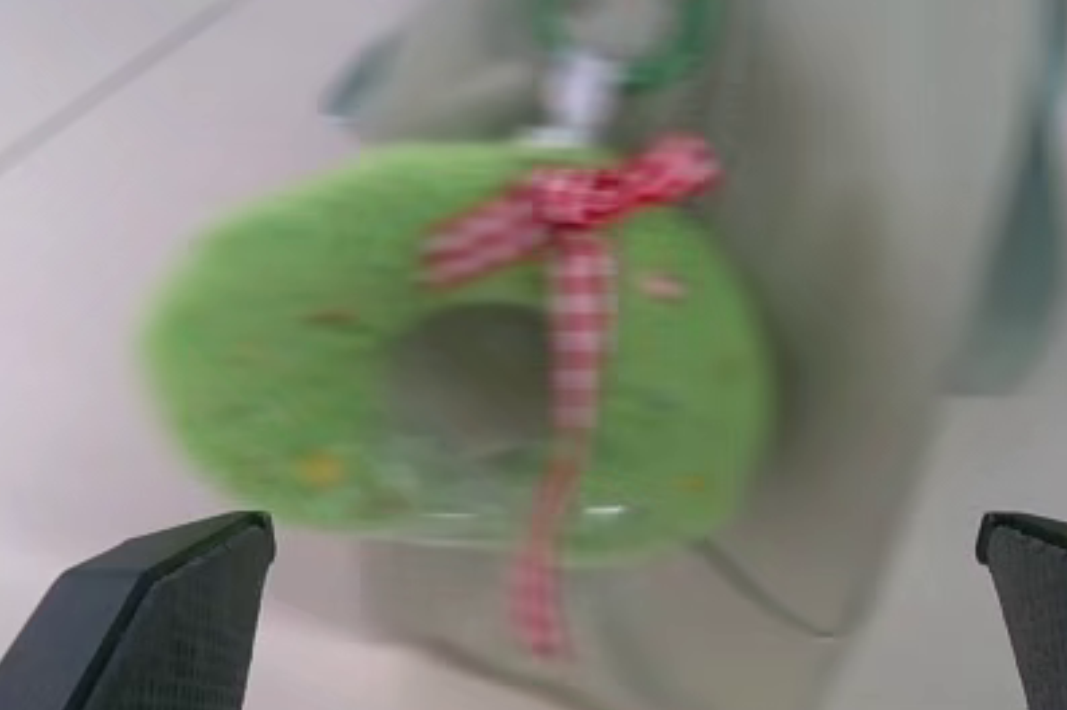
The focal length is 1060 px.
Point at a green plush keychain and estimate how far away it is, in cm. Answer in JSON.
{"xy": [283, 321], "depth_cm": 12.9}
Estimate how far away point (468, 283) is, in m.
0.124
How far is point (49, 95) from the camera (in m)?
0.350
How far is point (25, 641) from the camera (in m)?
0.070
